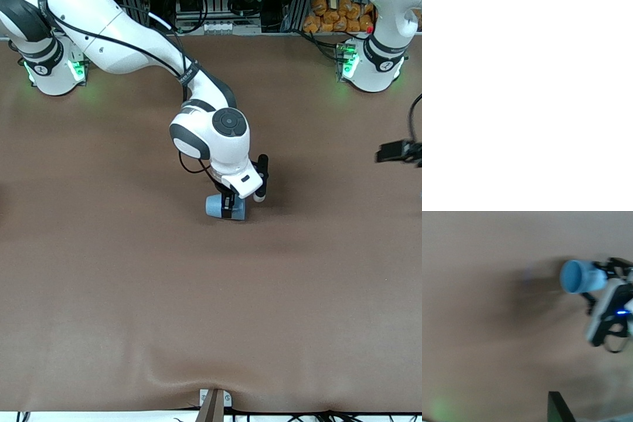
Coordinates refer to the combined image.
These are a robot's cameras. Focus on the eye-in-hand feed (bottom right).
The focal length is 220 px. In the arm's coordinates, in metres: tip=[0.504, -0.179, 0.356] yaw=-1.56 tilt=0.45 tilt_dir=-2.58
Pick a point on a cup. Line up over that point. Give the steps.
Cup: at (580, 276)
Where the gripper would land: (450, 275)
Offset right in the picture: about 0.282 m
Offset up in the picture: about -0.010 m
Picture right, in the arm's axes = (cos(yaw), sin(yaw)) = (cos(-1.56), sin(-1.56)) = (0.011, -1.000)
Picture up, in the arm's axes = (-sin(yaw), cos(yaw)) = (1.000, 0.011)
Move = offset right * picture right + offset up * picture up = 0.282 * (0.011, -1.000) + (-0.010) * (1.000, 0.011) = (-0.007, -0.282) m
Goal = tip + move = (0.504, -0.179) + (-0.007, -0.282) = (0.497, -0.461) m
Distance to move = sqrt((-0.007)^2 + (-0.282)^2) = 0.282 m
Lined up already (within 0.02 m)? 0.282 >= 0.02, so no
